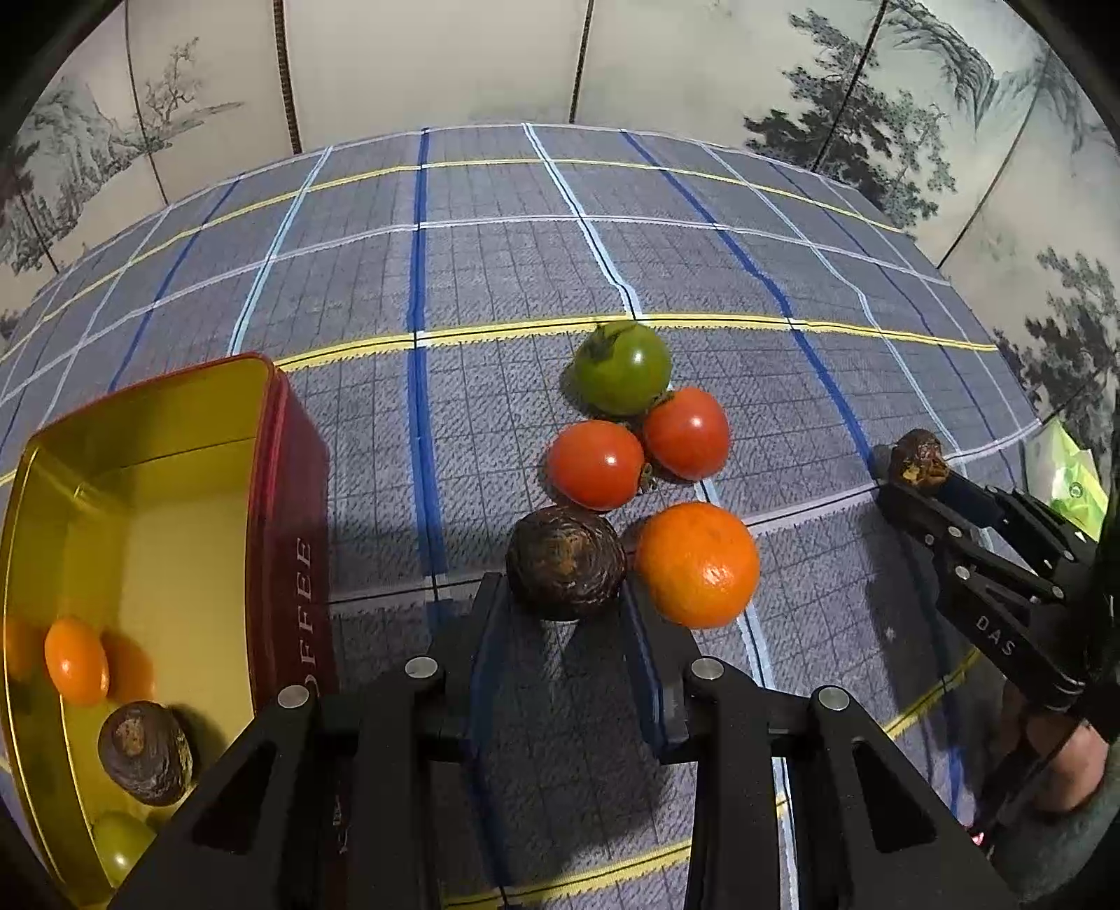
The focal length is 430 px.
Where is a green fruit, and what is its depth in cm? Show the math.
Location: (624, 365)
Edge pixels: (589, 403), (655, 333)
Span in the image = sqrt((655 - 589)^2 + (403 - 333)^2) = 96 px
True span ≈ 3.5 cm
Depth = focal length * true span / span in the image = 430 * 3.5 / 96 = 15.7 cm
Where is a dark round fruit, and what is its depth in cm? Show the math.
Location: (565, 561)
Edge pixels: (506, 563), (624, 563)
Span in the image = 624 - 506 = 118 px
True span ≈ 3.3 cm
Depth = focal length * true span / span in the image = 430 * 3.3 / 118 = 12.0 cm
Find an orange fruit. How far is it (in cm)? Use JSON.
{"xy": [698, 557], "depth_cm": 11.4}
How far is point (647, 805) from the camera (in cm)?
10.5
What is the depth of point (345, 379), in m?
0.166
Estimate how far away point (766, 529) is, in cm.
15.6
